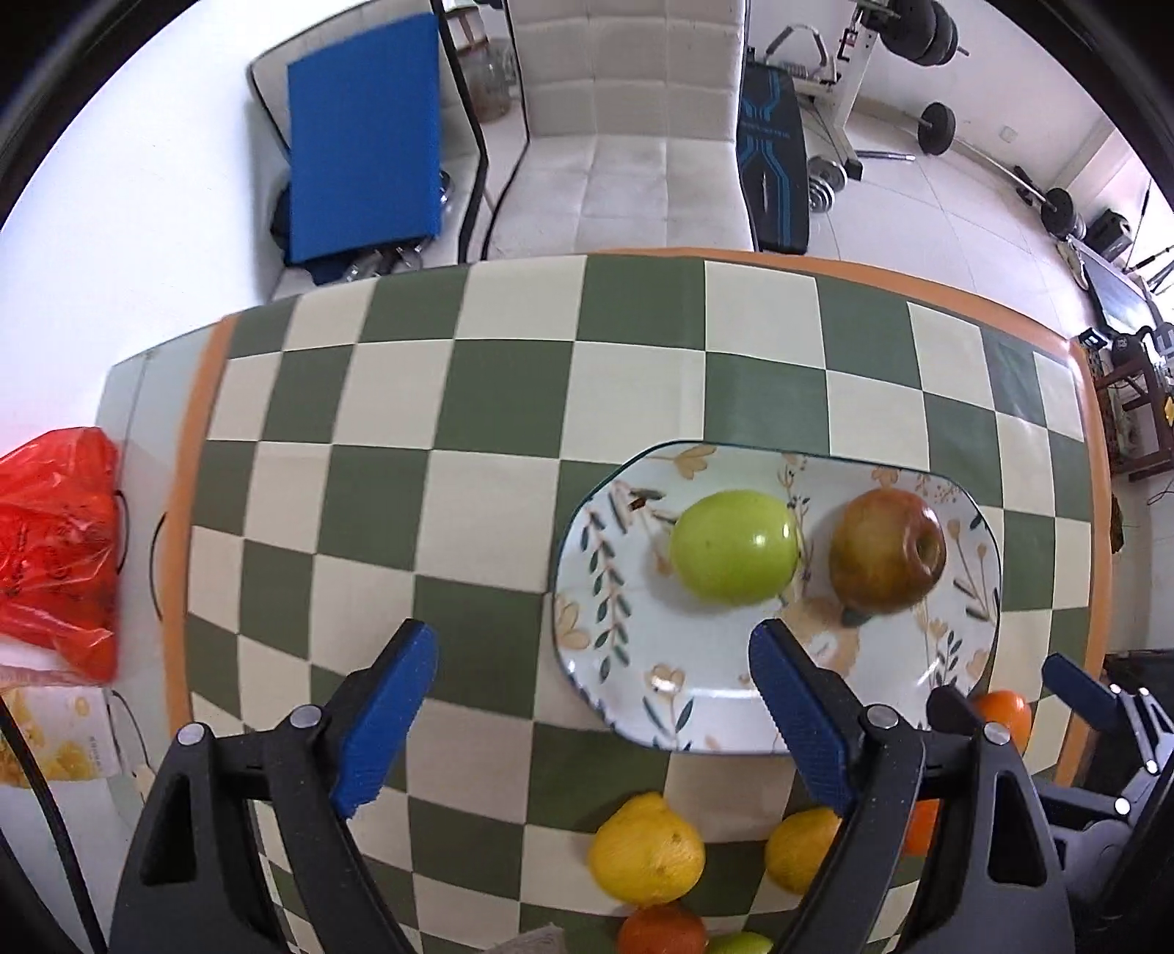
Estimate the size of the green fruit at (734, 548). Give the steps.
Actual size ≈ 5.1 cm
Edge pixels: (734, 490), (734, 604)
Size in pixels = 604 − 490 = 114 px
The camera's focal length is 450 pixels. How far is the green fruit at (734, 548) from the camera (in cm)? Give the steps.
Distance from the camera = focal length × actual size / size in pixels = 450 × 5.1 / 114 = 20.1 cm
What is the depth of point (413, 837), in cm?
22.4
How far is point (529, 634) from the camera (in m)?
0.241
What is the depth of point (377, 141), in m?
0.496
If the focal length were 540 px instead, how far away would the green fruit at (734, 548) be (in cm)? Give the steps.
Distance from the camera = focal length × actual size / size in pixels = 540 × 5.1 / 114 = 24.2 cm
